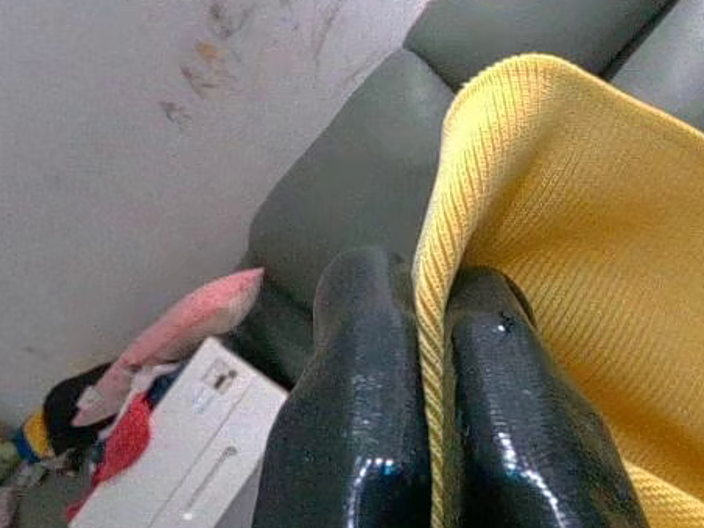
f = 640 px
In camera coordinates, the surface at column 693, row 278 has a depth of 0.106 m.
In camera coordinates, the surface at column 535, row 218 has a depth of 0.096 m.
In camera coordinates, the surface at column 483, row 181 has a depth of 0.083 m.
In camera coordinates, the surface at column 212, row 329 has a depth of 1.183 m.
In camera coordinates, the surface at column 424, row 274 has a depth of 0.077 m.
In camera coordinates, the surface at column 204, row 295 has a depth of 1.186 m.
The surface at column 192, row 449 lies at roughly 1.025 m from the camera.
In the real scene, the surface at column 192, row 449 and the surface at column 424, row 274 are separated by 1.029 m, point to point.
